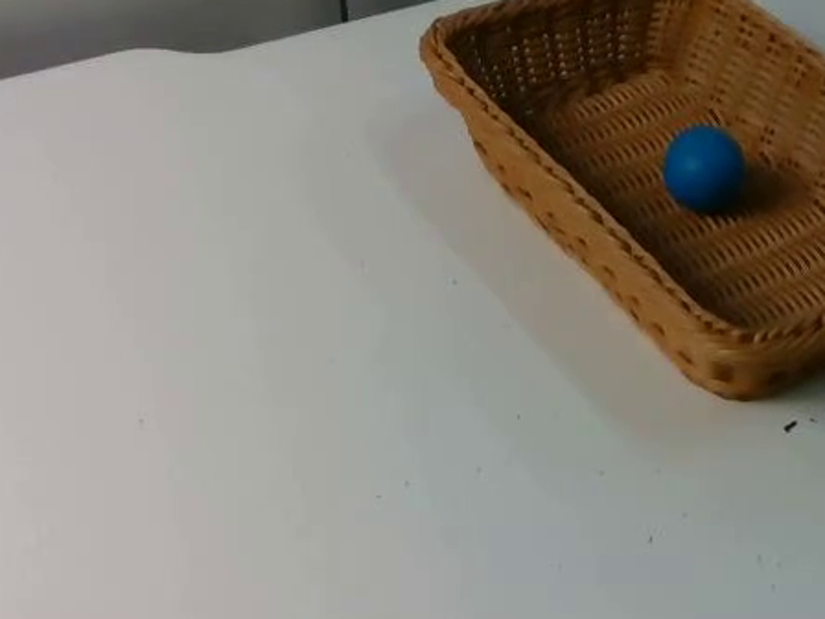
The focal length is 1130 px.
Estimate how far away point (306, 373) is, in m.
0.529
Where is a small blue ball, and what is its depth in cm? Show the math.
Pixel: (706, 159)
Edges: (703, 126), (703, 212)
Apparent span = 212 - 126 = 86 px
Physical span ≈ 4.5 cm
Distance from the camera = focal length · physical span / apparent span = 1130 · 4.5 / 86 = 59.1 cm
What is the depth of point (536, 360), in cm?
54.3
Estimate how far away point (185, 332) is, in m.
0.542
